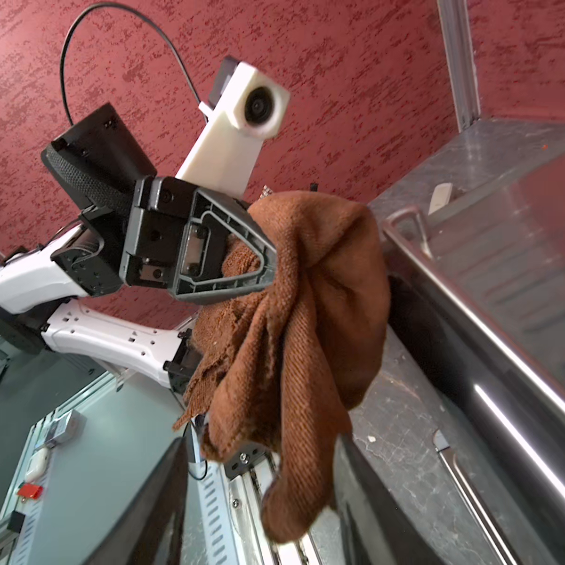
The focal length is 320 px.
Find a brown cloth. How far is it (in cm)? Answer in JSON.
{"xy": [291, 342], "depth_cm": 12.3}
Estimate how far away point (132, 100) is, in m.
0.57
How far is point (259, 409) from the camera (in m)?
0.13
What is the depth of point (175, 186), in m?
0.18
